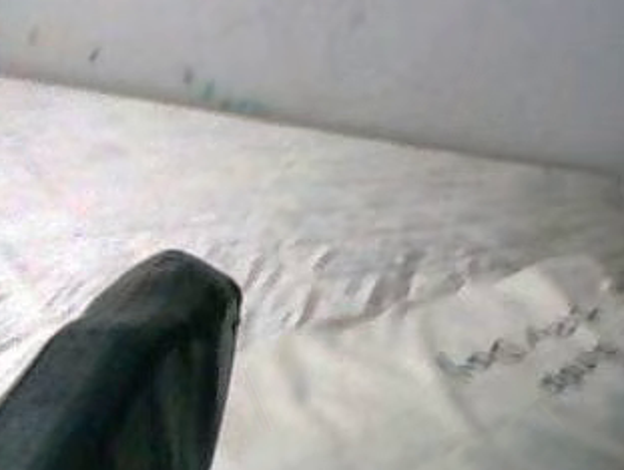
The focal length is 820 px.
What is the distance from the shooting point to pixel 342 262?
3.301ft

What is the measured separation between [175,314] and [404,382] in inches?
15.75

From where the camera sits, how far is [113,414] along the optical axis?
6.9 cm

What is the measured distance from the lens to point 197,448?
88 mm

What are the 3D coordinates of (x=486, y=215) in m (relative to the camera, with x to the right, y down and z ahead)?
(0.258, -0.029, 1.184)

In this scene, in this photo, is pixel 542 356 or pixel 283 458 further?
pixel 542 356

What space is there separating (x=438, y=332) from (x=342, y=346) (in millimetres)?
64

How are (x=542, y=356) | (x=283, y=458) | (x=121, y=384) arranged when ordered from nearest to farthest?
(x=121, y=384)
(x=283, y=458)
(x=542, y=356)

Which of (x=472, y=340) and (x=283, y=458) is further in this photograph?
(x=472, y=340)

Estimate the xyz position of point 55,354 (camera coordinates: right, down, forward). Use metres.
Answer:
(-0.022, 0.010, 0.075)

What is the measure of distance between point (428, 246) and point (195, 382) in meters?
0.998

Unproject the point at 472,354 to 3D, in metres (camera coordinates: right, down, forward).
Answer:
(0.100, 0.074, 0.501)

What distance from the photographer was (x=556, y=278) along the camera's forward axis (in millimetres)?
627

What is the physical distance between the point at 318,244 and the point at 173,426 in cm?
96.6

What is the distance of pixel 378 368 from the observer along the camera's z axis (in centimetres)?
49.0

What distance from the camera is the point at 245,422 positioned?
445mm

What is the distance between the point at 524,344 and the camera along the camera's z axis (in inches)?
20.31

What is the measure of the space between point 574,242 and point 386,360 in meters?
0.695

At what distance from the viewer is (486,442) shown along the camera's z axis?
0.427 m

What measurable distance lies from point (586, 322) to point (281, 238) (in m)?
0.557

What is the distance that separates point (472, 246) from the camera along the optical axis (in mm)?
1079

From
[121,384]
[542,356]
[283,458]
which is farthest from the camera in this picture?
[542,356]
